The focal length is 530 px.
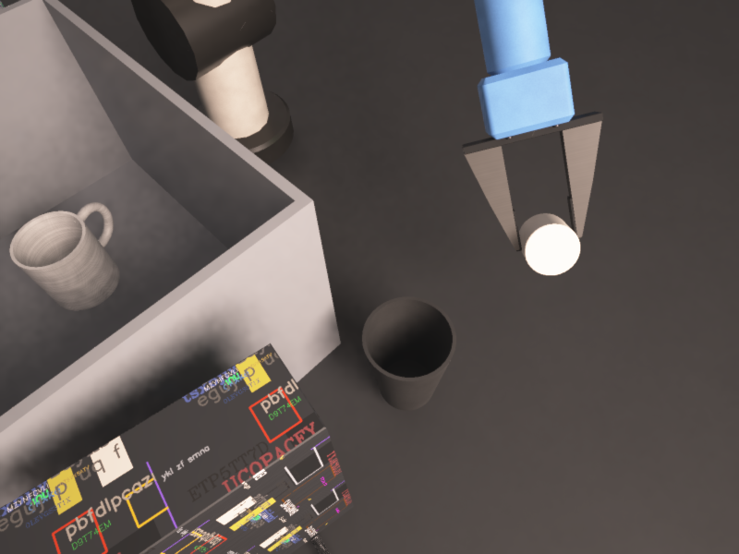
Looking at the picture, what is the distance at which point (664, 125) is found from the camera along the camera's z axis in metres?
0.700

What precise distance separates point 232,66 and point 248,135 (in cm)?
9.7

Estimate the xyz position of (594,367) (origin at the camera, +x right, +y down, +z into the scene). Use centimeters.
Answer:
(22.0, 8.8, 52.0)

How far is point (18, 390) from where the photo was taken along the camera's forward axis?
527 millimetres

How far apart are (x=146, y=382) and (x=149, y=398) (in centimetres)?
1.9

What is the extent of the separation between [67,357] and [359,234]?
13.17 inches

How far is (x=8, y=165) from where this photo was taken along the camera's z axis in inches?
23.25

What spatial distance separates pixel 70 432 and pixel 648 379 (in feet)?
1.600

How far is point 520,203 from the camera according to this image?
636 mm

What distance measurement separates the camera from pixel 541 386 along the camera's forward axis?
51.1 centimetres

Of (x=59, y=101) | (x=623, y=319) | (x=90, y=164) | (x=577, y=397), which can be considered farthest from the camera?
(x=90, y=164)

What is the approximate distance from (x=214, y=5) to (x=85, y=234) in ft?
0.857

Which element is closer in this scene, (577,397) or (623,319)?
(577,397)

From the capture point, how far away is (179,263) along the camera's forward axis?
0.604m

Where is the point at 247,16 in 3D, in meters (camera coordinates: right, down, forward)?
(-0.127, -0.270, 0.551)

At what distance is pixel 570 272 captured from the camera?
1.904ft

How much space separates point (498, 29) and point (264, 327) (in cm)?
27.5

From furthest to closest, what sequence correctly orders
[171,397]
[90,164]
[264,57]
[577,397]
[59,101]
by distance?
1. [264,57]
2. [90,164]
3. [59,101]
4. [577,397]
5. [171,397]

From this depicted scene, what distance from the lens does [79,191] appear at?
67.1 cm

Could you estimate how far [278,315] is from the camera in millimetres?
419

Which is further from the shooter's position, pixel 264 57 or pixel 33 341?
pixel 264 57

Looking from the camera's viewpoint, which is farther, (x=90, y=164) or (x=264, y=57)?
(x=264, y=57)

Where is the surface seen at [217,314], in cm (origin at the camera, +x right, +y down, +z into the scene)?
(-10.2, 2.5, 35.9)
